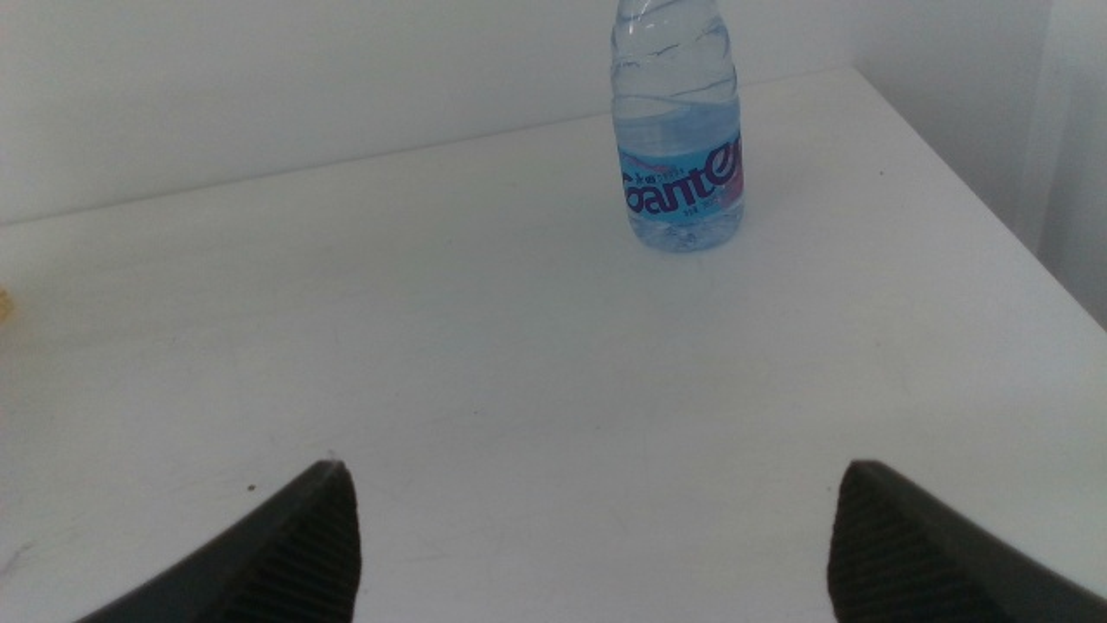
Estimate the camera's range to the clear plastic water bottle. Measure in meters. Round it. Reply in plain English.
Judging by eye, the clear plastic water bottle is 0.38 m from the camera.
